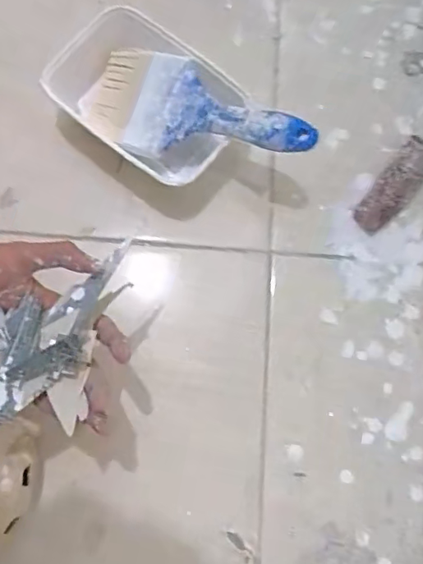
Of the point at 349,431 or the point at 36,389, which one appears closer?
the point at 36,389

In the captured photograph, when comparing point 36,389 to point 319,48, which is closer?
point 36,389

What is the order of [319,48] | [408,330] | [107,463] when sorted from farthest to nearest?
[319,48] → [408,330] → [107,463]

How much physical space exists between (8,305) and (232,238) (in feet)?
0.736

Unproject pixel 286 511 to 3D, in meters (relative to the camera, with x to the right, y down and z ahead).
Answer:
(0.064, 0.197, 0.444)

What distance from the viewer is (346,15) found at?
562mm

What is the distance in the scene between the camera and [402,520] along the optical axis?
1.471 feet

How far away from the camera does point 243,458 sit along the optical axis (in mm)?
452

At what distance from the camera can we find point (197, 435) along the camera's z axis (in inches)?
17.85

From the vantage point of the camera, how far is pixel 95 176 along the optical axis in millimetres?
506

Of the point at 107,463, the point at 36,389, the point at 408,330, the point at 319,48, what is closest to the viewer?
the point at 36,389

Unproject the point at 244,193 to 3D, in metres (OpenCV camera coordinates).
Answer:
(0.032, -0.088, 0.509)

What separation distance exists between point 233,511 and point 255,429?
0.070 m

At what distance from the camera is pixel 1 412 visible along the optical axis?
341mm

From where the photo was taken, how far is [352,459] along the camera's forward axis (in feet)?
1.509

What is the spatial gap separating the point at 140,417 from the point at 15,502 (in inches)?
4.62

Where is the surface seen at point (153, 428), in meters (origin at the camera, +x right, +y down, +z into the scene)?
(-0.051, 0.129, 0.451)

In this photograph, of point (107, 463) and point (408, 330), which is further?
point (408, 330)

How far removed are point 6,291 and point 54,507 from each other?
0.634ft

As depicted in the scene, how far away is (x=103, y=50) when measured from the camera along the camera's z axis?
49.7 centimetres

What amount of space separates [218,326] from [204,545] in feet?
0.611

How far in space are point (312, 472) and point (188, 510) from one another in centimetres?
11.3

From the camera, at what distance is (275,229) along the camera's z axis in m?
0.503
